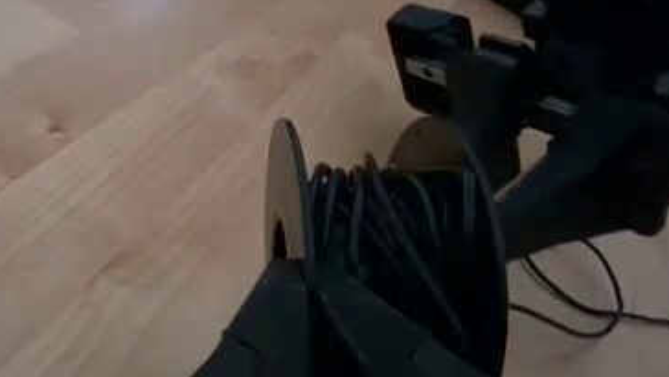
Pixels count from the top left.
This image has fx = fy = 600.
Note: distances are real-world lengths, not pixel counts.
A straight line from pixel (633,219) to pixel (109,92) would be 21 cm long.
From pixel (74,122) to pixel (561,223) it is 18 cm.
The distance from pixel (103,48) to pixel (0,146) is 8 cm.
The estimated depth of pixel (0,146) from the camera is 19 cm.
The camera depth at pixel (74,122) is 22 cm.
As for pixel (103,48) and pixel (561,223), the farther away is pixel (103,48).
